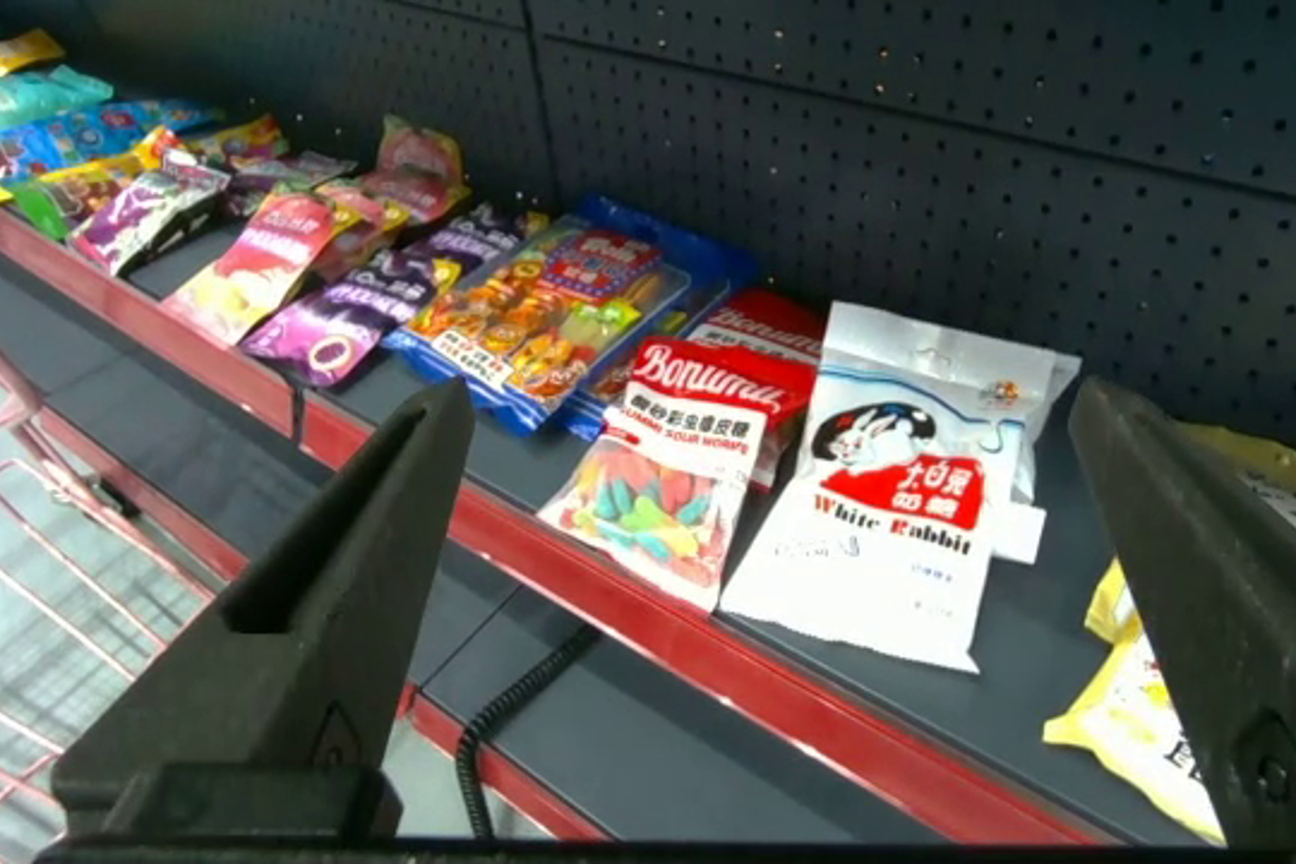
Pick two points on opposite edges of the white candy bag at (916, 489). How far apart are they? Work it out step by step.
Real span ~ 12.5 cm
Endpoints: (801, 451), (1013, 522)
Span in pixels = sqrt((1013 - 801)**2 + (522 - 451)**2) = 224 px
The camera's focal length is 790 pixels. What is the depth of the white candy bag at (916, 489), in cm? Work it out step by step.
Depth = focal length * real span / span in pixels = 790 * 12.5 / 224 = 44.1 cm
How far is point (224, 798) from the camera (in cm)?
6.3
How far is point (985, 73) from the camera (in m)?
0.467
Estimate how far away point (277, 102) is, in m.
0.910
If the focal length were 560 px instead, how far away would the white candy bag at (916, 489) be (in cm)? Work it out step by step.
Depth = focal length * real span / span in pixels = 560 * 12.5 / 224 = 31.2 cm
